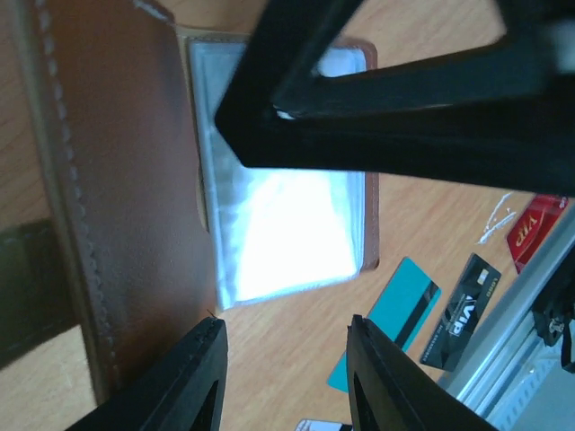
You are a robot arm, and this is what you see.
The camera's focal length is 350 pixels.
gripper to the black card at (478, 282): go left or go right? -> right
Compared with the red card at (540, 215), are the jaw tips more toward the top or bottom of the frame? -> bottom
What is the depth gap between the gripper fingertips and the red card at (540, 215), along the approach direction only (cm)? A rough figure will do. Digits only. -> 18
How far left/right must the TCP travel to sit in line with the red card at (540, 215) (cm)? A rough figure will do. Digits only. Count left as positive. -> -20
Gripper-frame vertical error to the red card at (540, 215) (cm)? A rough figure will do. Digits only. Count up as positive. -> -5
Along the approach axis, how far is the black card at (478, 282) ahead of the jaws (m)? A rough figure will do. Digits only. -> 0.14
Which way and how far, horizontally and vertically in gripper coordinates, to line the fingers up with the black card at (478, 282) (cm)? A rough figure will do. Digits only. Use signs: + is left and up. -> -14, -8
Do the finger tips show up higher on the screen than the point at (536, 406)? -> yes
